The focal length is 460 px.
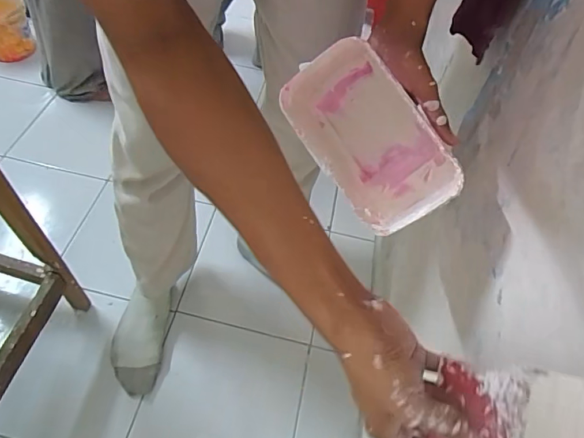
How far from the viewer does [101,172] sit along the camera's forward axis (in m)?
1.538

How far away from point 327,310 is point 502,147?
0.292 m

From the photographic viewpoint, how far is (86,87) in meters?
1.353

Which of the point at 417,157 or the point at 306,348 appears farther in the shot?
the point at 306,348

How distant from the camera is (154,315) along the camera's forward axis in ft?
3.130

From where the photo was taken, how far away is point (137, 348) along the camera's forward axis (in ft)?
3.071

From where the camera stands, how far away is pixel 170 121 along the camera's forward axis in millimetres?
325

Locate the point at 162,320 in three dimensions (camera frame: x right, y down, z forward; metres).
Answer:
(-0.271, 0.205, 0.973)

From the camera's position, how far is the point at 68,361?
1.019m

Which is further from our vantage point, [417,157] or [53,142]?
[53,142]

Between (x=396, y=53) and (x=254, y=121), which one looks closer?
(x=254, y=121)

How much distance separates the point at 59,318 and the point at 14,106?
32.92 inches

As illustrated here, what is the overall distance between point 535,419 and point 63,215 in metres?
1.393

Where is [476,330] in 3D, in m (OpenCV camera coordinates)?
(0.181, 0.107, 0.480)

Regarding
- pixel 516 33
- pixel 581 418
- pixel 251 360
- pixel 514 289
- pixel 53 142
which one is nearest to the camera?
pixel 581 418

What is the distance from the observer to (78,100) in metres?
1.360

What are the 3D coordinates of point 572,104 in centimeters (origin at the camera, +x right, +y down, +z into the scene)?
(22.4, -9.3, 37.3)

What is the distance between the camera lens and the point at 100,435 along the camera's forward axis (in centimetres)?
87.7

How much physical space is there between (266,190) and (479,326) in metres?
0.270

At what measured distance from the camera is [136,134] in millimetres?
616

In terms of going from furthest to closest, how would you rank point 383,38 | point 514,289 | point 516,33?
point 516,33 > point 383,38 > point 514,289

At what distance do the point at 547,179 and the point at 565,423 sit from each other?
0.605 ft

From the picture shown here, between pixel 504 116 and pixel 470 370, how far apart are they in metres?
0.296
